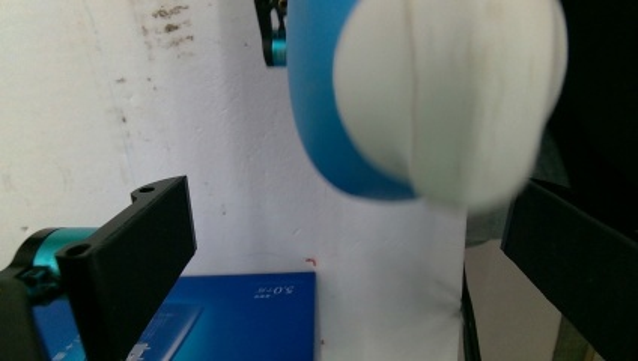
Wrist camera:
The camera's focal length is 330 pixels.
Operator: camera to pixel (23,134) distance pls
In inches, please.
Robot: The camera is 10.9 inches from pixel (23,134).
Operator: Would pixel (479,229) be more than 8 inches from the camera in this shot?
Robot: Yep.
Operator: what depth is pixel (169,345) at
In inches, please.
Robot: It's about 9.0 inches away.
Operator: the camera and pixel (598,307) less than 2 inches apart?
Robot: Nope.
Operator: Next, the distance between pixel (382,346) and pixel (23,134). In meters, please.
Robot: ~0.389 meters
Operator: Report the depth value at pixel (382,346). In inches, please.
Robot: Somewhere near 13.4 inches.
